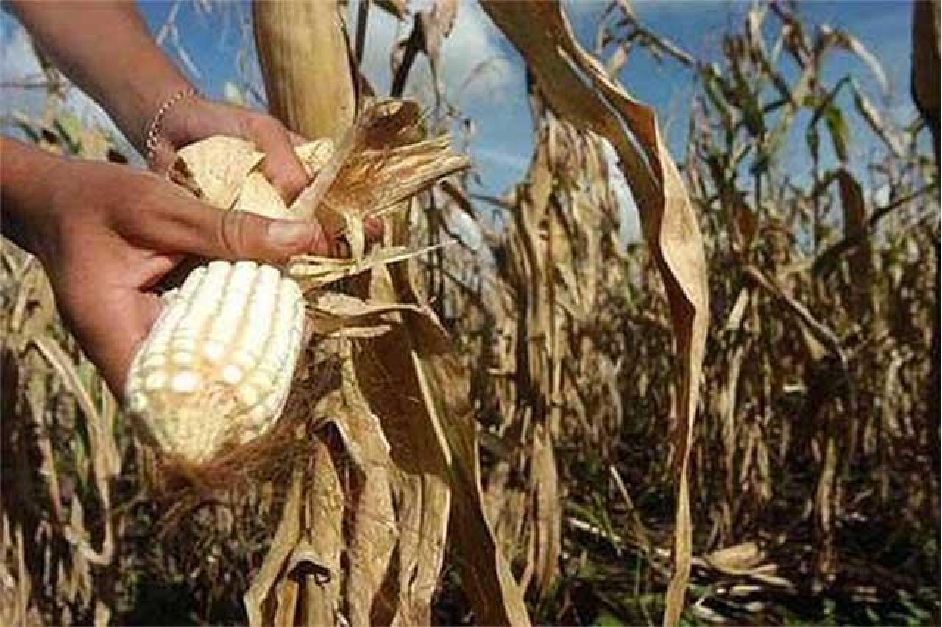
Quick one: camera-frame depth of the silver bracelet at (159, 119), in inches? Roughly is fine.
About 44 in
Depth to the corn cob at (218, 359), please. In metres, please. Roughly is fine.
About 0.88 m
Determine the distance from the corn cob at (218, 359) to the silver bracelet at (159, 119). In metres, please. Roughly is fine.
About 0.27 m
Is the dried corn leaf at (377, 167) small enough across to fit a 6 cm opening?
Yes
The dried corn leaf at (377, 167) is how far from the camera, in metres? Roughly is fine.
About 1.05 m
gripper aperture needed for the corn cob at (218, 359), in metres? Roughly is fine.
About 0.06 m
